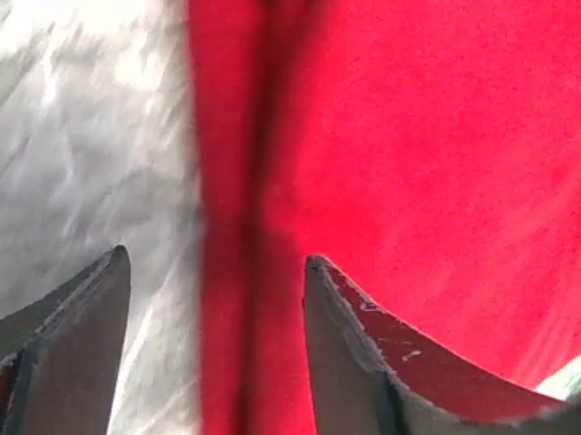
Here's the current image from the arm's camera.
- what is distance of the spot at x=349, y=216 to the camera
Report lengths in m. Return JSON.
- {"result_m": 0.187}
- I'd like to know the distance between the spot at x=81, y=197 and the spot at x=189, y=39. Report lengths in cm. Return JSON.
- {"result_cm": 4.4}
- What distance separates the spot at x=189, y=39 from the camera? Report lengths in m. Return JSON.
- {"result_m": 0.143}
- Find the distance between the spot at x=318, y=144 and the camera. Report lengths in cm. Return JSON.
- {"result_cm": 16.6}
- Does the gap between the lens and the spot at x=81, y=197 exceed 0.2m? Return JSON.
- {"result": false}
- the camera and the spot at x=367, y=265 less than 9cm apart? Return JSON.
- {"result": false}
